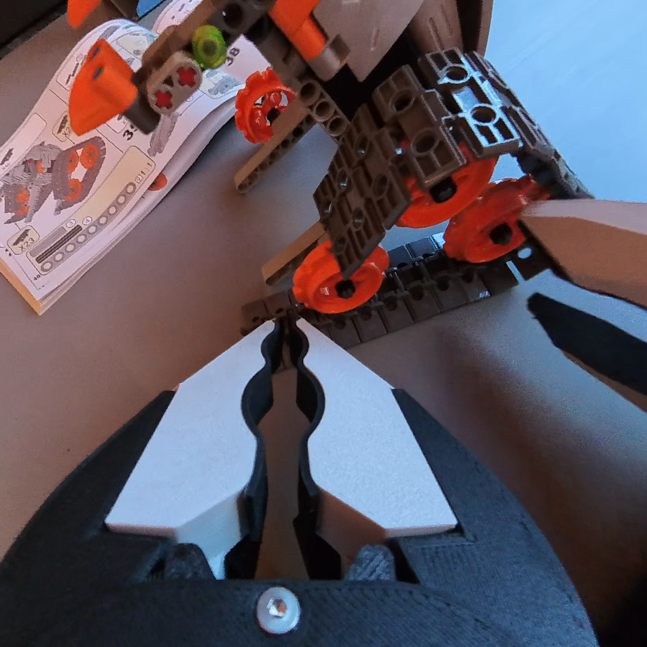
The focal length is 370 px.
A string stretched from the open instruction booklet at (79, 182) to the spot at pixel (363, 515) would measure 25.3 cm.
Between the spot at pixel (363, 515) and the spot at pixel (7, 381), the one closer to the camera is the spot at pixel (363, 515).
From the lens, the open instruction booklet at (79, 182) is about 22.1 cm away.
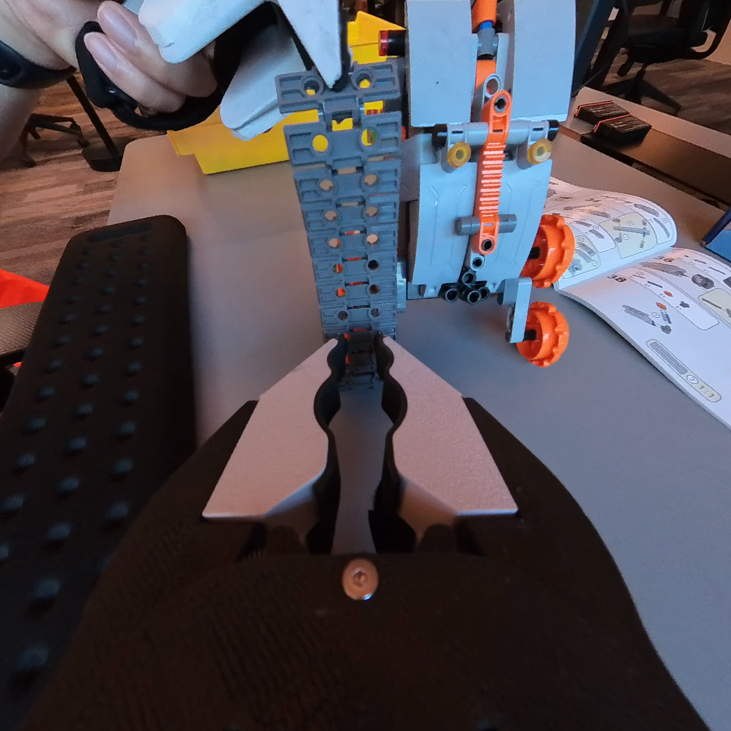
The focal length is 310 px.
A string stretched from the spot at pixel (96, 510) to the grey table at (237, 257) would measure 22.0 cm.
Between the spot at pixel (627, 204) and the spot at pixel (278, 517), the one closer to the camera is the spot at pixel (278, 517).
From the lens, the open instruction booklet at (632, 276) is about 23.7 cm away.
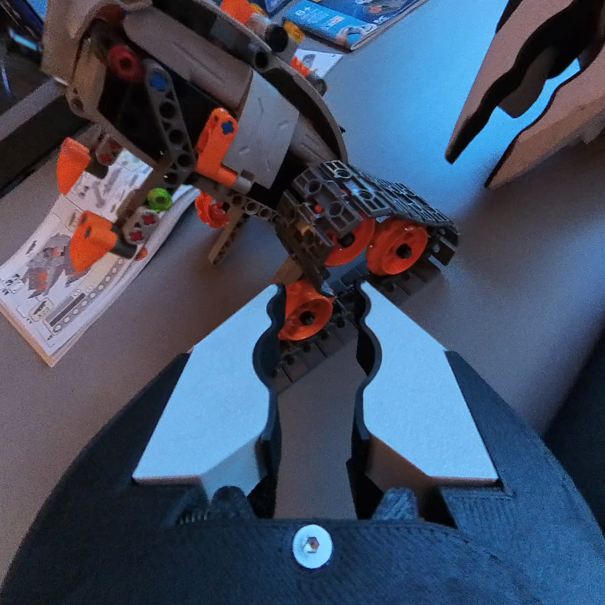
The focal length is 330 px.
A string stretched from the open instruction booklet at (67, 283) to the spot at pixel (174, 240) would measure 9.1 cm.
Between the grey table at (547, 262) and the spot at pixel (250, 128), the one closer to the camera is the spot at pixel (250, 128).
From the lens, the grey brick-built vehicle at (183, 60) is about 10.8 cm away.
